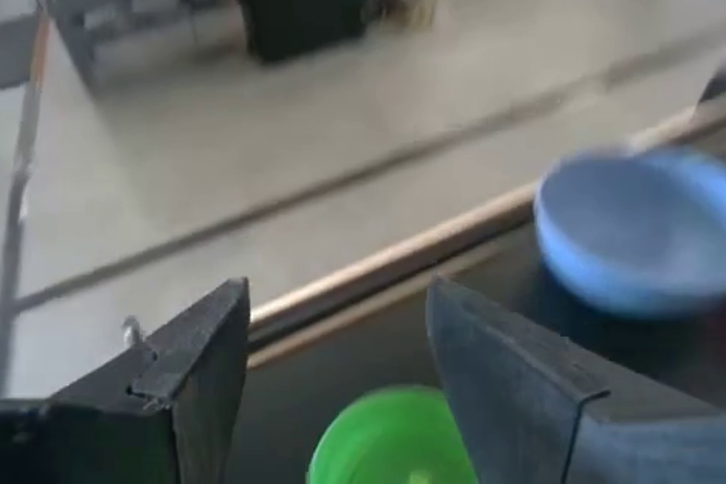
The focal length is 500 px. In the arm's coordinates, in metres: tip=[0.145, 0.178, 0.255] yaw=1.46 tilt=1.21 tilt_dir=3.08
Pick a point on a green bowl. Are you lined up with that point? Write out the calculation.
Green bowl: pixel (390, 438)
Where the gripper would land, going straight down: below the image
Offset right in the image ≈ 0.016 m
Offset up in the image ≈ 0.080 m
Image right, in the arm's axes = (cos(yaw), sin(yaw)) = (cos(1.46), sin(1.46)) = (0.111, 0.994)
Image up, in the arm's axes = (-sin(yaw), cos(yaw)) = (-0.994, 0.111)
Move = offset right * image right + offset up * image up = 0.016 * (0.111, 0.994) + 0.080 * (-0.994, 0.111) = (-0.078, 0.025) m
New position = tip + move = (0.145, 0.178) + (-0.078, 0.025) = (0.067, 0.203) m
Length of the move = sqrt((-0.078)^2 + 0.025^2) = 0.082 m
Lined up (within 0.02 m)? 0.082 >= 0.02, so no
